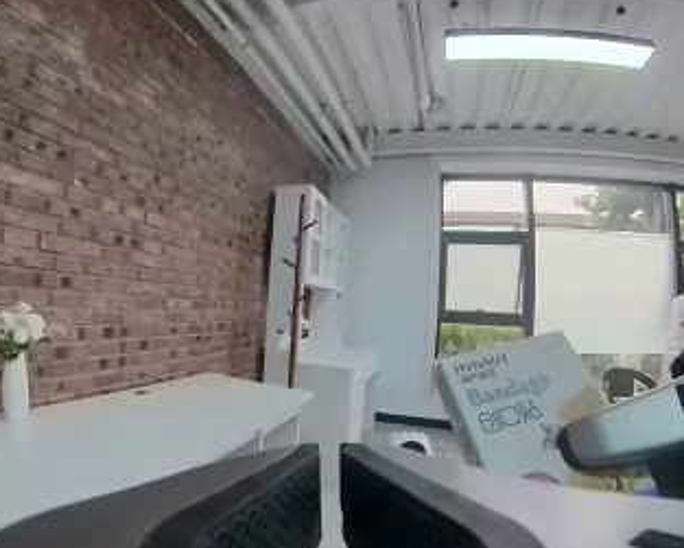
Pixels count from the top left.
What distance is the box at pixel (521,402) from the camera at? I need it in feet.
0.5 ft
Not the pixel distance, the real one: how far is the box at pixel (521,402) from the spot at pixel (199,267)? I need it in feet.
5.3 ft
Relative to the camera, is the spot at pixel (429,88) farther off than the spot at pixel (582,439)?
yes
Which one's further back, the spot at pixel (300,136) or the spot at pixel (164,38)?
the spot at pixel (300,136)
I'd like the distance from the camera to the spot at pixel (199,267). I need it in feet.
5.1 ft
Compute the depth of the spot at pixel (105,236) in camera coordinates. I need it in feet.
3.4 ft
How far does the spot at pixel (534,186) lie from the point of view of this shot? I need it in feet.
10.7 ft
